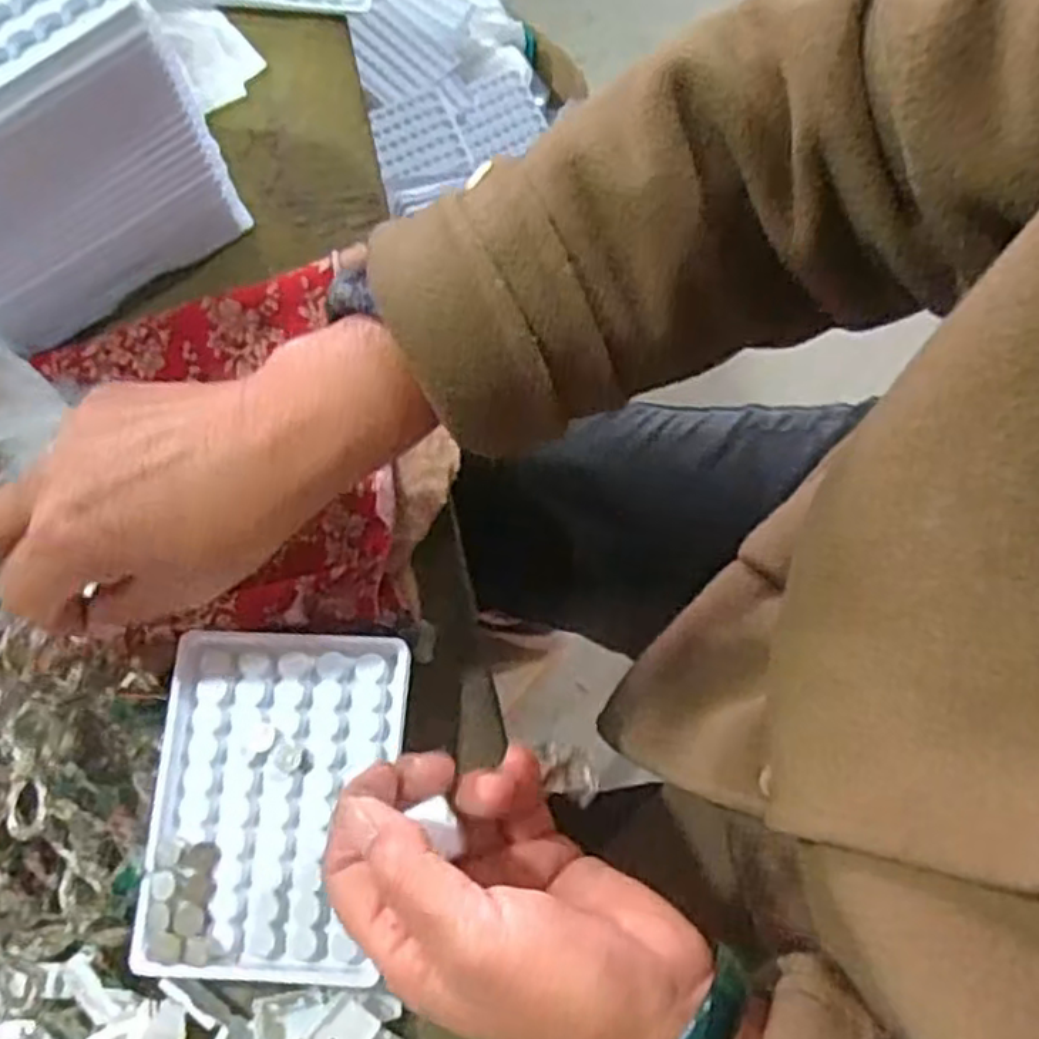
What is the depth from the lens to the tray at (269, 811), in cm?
35.7
